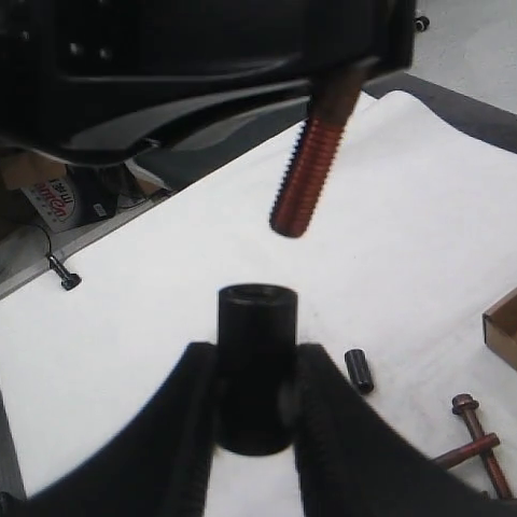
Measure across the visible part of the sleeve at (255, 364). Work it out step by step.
Real span: about 3.5 cm
Endpoints: (253, 454), (258, 283)
Span in the image = sqrt((258 - 253)^2 + (454 - 283)^2) = 171 px
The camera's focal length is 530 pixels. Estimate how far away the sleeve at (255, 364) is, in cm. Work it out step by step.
Distance = focal length * real span / span in the image = 530 * 3.5 / 171 = 10.8 cm
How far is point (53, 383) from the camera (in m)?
0.55
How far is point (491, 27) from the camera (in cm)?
215.9
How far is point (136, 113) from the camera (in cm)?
11.2
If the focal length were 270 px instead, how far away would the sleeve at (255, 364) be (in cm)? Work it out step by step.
Distance = focal length * real span / span in the image = 270 * 3.5 / 171 = 5.5 cm
